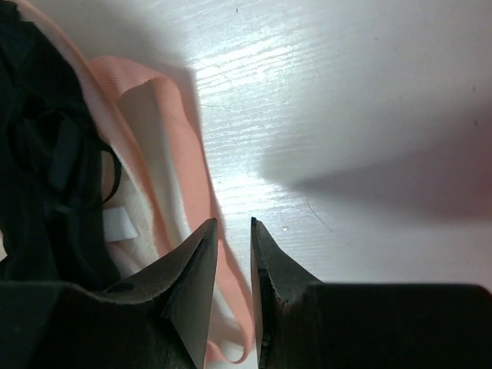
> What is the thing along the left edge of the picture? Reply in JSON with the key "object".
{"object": "black fabric item with peach-pink bands"}
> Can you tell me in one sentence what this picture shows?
A robot gripper's two dark fingers point over a pale, shiny, lightly scratched surface, with a black and peach-pink fabric item lying on the left.
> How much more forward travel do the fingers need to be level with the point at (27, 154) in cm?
4.6
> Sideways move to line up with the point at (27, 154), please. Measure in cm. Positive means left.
11.4
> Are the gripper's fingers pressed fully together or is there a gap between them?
There is a narrow gap between the fingers.
